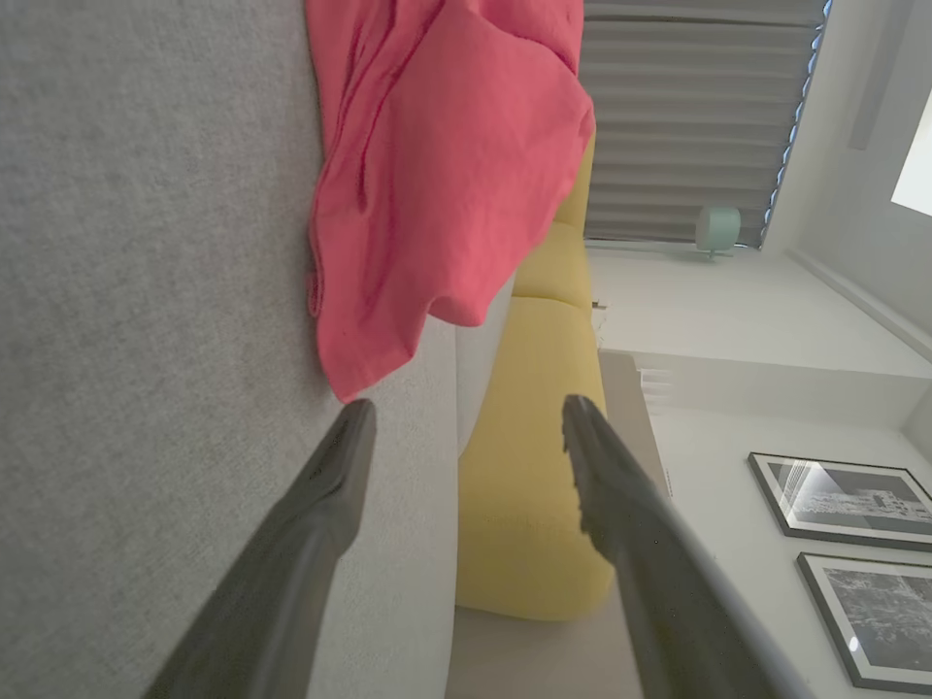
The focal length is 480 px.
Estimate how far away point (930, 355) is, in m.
2.103
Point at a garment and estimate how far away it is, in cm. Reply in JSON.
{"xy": [437, 176], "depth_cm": 17.1}
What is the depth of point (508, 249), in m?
0.205
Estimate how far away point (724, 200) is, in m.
3.473
